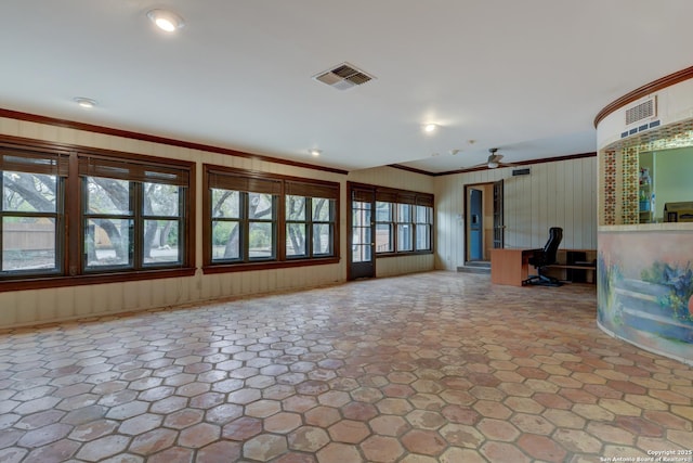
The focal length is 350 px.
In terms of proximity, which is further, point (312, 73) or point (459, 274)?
point (459, 274)

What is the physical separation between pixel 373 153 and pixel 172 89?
138 inches

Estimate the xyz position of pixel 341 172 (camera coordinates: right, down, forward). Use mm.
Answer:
(-107, -1290, 7664)

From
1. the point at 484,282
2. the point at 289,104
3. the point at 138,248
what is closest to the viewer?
the point at 289,104

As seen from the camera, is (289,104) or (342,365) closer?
(342,365)

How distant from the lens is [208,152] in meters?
5.60

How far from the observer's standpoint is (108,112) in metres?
4.03

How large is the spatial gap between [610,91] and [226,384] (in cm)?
438

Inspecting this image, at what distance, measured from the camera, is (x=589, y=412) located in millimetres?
2109

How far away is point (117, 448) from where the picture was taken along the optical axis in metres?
1.79

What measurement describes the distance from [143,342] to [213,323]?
81cm

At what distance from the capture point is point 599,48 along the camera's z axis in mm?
2637

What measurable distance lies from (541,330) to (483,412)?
7.15 ft

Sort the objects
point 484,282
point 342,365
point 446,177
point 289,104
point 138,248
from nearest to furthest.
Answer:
1. point 342,365
2. point 289,104
3. point 138,248
4. point 484,282
5. point 446,177

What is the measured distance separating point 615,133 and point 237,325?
469 centimetres

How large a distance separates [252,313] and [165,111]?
2.70m

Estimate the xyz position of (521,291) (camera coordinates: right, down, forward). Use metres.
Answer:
(3.21, 1.09, 6.38)

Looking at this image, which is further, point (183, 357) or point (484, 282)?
point (484, 282)

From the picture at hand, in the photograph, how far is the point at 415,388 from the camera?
244 centimetres

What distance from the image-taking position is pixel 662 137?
11.2ft

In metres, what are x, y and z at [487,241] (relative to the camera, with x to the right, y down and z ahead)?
(4.23, 0.29, 10.41)

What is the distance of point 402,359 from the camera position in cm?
298

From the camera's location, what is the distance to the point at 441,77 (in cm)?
315
